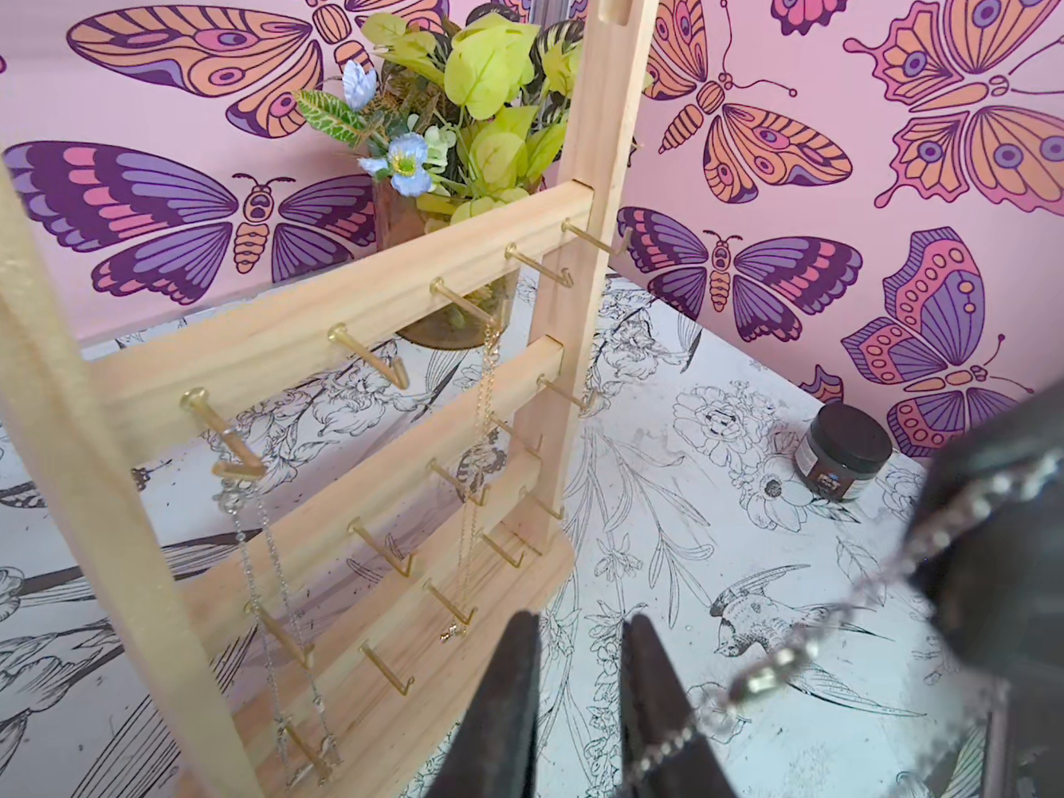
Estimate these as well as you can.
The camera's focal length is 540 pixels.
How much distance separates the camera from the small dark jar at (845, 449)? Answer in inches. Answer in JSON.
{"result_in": 19.3}
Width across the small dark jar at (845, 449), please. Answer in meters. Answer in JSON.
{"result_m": 0.091}
